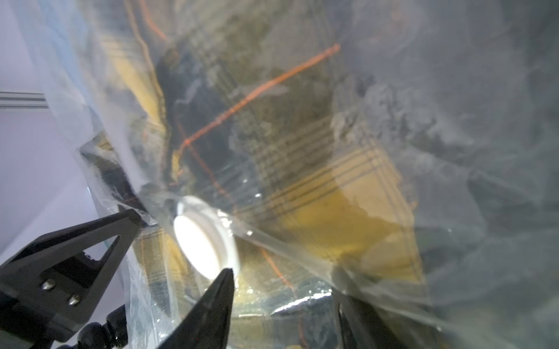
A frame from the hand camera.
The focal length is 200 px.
Would you say the spot at pixel x=336, y=280 is behind the spot at pixel x=72, y=175, depth-wise, from the camera's view?
No.
Would you say the spot at pixel x=333, y=335 is behind the spot at pixel x=60, y=170, depth-wise, from the camera's view?
No.
Would you say the spot at pixel x=211, y=329 is behind the spot at pixel x=270, y=307, depth-wise, from the camera's view?
No.
How far is the spot at pixel x=86, y=318 from me, looking through this camera?
15 centimetres.
How long would a straight line from the spot at pixel x=336, y=280 to the spot at pixel x=333, y=335 be?
3 centimetres.
